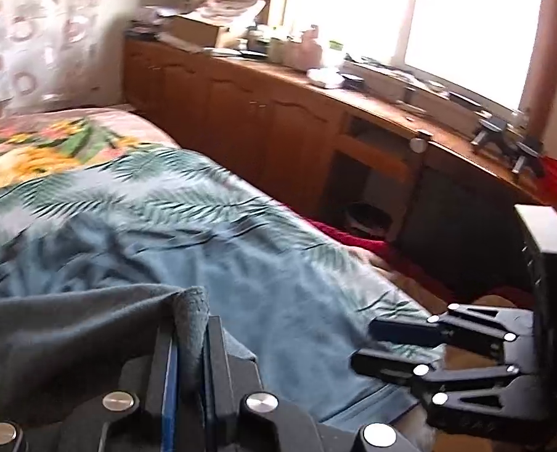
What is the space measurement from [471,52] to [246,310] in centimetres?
171.2

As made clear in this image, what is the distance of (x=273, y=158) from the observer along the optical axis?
171.2 cm

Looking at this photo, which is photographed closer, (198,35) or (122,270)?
(122,270)

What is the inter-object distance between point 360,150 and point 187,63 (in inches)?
40.98

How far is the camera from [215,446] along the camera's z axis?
68 millimetres

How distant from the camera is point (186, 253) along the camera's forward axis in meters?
0.379

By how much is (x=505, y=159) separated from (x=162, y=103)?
175.7 cm

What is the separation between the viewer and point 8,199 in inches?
14.88

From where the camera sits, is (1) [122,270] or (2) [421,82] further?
(2) [421,82]

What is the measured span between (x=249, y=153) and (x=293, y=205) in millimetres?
329

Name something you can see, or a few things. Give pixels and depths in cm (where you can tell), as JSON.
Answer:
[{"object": "pants", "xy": [77, 334]}, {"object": "low wooden cabinet", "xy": [293, 119], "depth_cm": 157.8}]

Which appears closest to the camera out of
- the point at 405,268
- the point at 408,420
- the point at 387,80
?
the point at 408,420

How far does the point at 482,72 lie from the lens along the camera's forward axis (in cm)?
147.4

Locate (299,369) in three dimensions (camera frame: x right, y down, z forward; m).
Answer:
(0.021, 0.117, 0.301)

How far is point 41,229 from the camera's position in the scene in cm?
35.4

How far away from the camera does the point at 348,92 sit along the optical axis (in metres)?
1.571

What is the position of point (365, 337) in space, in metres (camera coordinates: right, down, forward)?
(0.084, 0.101, 0.340)

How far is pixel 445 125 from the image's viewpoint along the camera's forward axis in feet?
4.930
